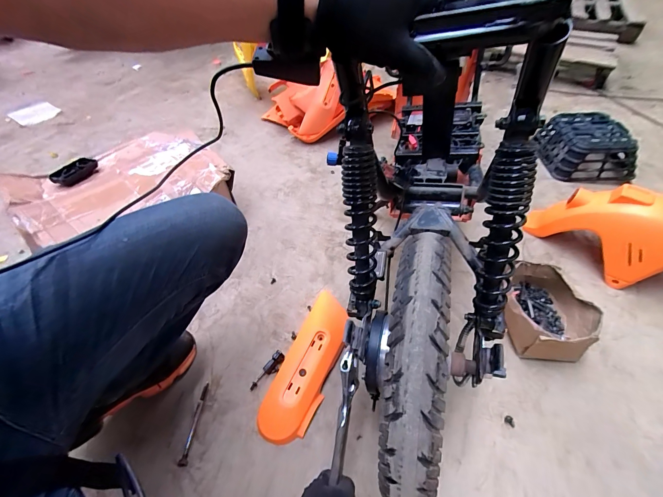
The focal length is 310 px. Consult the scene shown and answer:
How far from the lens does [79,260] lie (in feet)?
1.202

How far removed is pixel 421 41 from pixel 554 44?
0.389 feet

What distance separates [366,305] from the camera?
0.507 meters

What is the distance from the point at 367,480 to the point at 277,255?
1.842 ft

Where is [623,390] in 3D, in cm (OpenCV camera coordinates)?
(59.5, 28.9, 63.0)

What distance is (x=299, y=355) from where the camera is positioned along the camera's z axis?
26.63 inches

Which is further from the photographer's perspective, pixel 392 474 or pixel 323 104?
pixel 323 104

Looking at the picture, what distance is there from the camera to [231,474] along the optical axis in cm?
54.6

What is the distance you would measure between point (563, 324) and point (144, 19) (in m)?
0.901

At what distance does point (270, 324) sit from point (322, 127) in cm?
86.4

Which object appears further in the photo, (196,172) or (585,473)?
(196,172)

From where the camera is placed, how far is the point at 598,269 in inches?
33.03

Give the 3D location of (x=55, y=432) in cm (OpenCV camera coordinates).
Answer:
(-28.7, 19.1, 32.1)

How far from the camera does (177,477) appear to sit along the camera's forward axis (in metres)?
0.536

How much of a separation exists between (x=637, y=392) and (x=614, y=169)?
78.1 cm

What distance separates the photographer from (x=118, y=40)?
0.800 ft

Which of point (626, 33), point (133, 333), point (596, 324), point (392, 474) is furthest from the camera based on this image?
point (626, 33)

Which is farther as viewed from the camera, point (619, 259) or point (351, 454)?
point (619, 259)

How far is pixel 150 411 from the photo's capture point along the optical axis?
0.613 m

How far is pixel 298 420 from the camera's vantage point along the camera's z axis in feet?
1.888

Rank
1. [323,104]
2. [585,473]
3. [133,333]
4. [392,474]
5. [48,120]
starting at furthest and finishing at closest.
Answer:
[48,120], [323,104], [585,473], [133,333], [392,474]

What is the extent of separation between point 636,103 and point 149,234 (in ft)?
7.081

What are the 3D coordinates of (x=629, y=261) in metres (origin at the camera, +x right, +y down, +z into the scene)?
(0.730, 0.033, 0.760)
